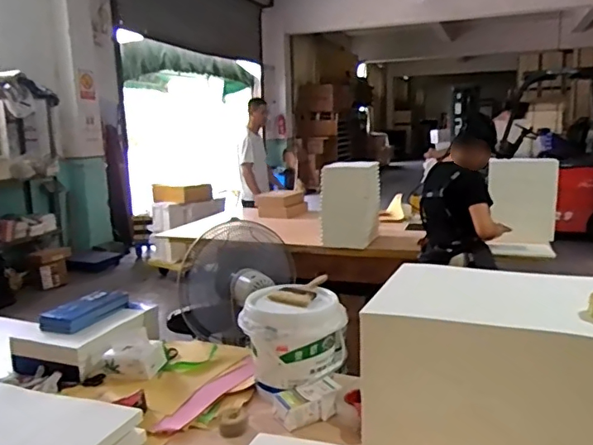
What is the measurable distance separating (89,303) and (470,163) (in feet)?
5.701

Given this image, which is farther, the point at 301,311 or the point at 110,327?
the point at 110,327

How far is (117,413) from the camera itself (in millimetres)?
634

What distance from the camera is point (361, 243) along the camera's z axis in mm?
2807

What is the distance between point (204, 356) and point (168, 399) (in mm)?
212

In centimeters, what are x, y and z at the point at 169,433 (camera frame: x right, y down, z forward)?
(-28.9, 48.1, 120.0)

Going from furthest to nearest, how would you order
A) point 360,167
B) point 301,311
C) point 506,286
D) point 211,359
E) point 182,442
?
1. point 360,167
2. point 211,359
3. point 301,311
4. point 182,442
5. point 506,286

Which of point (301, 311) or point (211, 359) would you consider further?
point (211, 359)

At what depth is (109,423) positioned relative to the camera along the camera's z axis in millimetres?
605

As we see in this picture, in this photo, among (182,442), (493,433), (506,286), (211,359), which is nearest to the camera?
(493,433)

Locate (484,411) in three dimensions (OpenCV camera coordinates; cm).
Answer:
(24.6, 24.8, 68.2)

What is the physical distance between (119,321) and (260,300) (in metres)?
0.485

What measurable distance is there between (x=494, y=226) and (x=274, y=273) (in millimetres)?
1102

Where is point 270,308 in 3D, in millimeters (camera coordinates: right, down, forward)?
(-68, 222, 1346)

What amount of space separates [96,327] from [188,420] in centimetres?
45.4

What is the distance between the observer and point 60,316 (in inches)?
60.10

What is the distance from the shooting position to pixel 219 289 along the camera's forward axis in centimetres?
176.4

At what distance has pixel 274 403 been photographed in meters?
1.245

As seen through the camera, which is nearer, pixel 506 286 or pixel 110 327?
pixel 506 286

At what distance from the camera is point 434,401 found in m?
0.705

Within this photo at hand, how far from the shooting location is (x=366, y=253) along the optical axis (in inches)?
106.67

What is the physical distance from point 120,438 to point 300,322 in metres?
0.713

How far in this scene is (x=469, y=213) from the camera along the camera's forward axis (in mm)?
2325
